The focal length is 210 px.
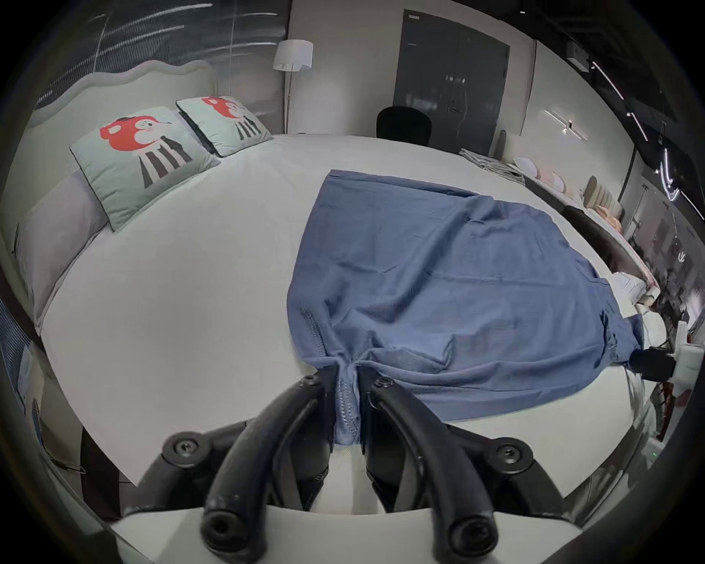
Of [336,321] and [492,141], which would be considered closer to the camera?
[336,321]

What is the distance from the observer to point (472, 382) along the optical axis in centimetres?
13.7

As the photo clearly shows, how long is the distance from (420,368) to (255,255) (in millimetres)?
205

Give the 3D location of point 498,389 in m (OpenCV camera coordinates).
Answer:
(0.122, 0.091, 0.132)

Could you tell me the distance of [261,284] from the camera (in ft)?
0.644

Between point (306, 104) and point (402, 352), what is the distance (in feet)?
9.370

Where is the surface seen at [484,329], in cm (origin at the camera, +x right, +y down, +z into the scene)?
(12.3, 4.5, 16.8)

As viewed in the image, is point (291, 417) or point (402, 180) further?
point (402, 180)

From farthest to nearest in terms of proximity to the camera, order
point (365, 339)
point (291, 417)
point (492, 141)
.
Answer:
point (492, 141)
point (365, 339)
point (291, 417)

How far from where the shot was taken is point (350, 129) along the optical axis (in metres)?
2.130

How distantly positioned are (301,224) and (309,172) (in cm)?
24.7

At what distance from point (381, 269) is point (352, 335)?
0.084m

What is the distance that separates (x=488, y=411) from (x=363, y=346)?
0.393ft

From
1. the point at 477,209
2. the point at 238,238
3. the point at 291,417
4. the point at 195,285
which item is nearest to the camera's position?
the point at 291,417

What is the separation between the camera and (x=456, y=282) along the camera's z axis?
21.1 cm

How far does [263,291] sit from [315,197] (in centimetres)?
20.9

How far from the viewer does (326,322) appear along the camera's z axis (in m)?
0.166

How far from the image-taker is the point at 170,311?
0.163m

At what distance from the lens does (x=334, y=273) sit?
0.681 ft

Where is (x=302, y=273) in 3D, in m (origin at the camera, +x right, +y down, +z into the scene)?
(-0.051, -0.009, 0.206)

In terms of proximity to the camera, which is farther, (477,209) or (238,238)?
(477,209)

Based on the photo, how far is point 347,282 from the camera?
20.2 centimetres

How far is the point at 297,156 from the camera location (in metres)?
0.562
